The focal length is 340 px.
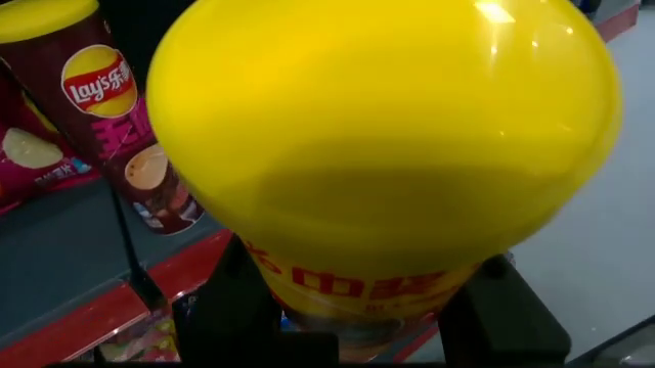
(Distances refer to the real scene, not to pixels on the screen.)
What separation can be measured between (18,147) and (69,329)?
0.22 meters

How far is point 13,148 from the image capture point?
35.6 centimetres

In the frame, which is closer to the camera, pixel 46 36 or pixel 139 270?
pixel 46 36

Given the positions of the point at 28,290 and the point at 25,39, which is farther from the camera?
the point at 28,290

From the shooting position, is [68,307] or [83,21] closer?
[83,21]

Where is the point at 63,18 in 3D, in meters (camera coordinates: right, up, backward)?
(-0.160, 0.105, -0.194)

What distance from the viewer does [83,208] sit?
0.37 metres

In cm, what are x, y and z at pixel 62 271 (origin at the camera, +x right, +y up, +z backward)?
(-25.9, -7.5, -31.6)

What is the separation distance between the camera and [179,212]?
30.7 centimetres

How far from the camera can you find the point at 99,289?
0.30 meters

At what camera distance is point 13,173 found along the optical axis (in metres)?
0.36

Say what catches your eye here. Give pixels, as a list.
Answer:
- held can (379,133)

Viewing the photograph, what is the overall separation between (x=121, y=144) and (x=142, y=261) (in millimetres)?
121

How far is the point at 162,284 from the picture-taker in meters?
0.31

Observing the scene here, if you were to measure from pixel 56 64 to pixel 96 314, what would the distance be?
0.695 ft

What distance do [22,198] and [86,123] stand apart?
0.815 feet

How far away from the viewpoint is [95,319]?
29.3 cm

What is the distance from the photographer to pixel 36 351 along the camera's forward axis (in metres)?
0.28
